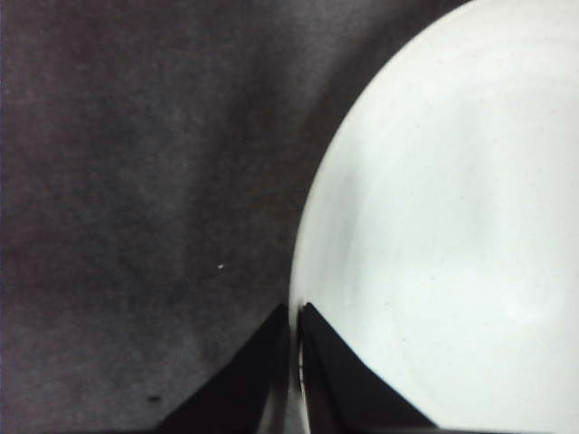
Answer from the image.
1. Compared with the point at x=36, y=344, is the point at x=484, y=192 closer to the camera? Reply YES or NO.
NO
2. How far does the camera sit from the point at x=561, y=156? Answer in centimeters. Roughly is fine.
15
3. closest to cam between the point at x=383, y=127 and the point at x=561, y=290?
point at x=383, y=127
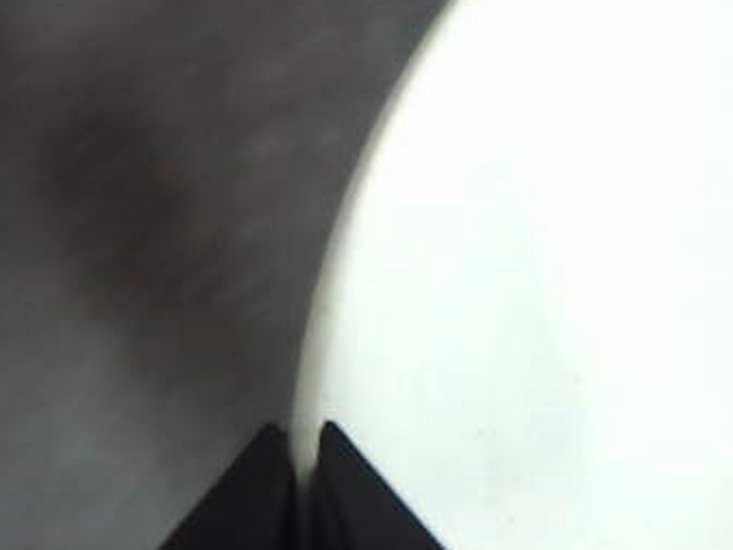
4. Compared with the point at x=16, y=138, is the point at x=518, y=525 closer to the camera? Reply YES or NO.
YES
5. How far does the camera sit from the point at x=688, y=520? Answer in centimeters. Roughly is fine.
16
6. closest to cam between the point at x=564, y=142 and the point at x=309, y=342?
point at x=309, y=342
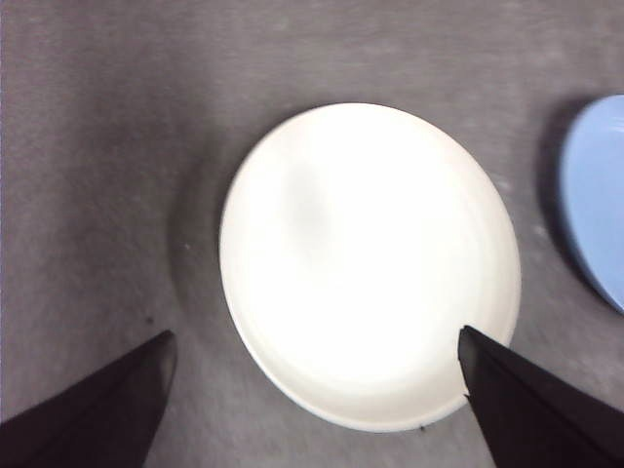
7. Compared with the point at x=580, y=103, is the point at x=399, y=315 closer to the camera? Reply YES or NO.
YES
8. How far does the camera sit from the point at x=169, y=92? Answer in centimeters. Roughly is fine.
29
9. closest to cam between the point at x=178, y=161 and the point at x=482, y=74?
point at x=178, y=161
